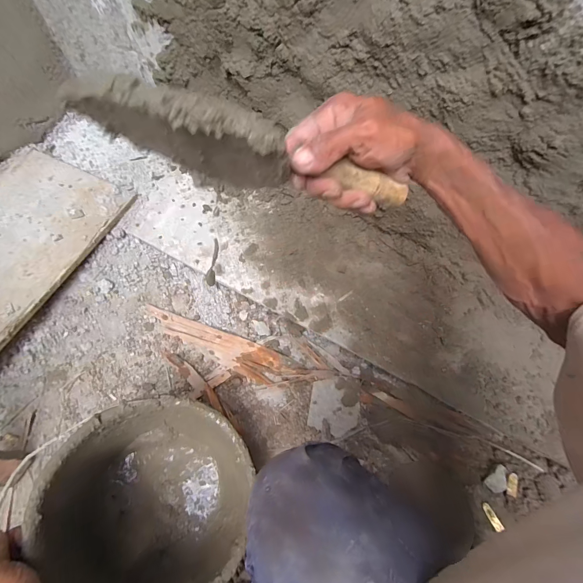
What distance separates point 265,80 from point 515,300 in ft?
1.822

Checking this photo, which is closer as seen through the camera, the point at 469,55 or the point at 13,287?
the point at 469,55

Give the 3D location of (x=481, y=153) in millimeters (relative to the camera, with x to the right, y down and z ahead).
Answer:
(314, -227, 530)

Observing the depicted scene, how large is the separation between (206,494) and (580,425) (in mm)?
546

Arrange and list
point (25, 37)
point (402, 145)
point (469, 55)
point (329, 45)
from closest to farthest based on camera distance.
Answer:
1. point (402, 145)
2. point (469, 55)
3. point (329, 45)
4. point (25, 37)

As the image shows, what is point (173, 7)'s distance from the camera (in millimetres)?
571

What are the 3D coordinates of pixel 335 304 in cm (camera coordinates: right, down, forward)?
(10.0, 2.9, 72.8)

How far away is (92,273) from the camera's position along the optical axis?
779mm

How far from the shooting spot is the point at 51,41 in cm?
81.6

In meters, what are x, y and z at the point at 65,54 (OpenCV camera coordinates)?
(-0.599, -0.629, 0.851)

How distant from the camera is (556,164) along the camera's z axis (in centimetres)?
47.8

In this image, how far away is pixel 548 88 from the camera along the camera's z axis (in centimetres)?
41.8

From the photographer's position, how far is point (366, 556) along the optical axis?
25.8 centimetres

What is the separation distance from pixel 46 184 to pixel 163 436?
70.9cm

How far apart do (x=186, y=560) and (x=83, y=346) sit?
1.573 feet

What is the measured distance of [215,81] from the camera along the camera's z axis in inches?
26.18

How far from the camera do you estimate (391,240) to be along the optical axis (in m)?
0.772

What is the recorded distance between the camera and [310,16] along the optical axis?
0.475 m

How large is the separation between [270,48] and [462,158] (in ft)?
1.408

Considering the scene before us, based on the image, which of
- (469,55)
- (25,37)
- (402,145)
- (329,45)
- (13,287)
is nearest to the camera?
(402,145)

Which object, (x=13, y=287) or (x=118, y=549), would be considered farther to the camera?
(x=13, y=287)

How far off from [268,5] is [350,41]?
14.0cm

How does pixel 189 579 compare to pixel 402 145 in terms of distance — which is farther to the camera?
pixel 189 579
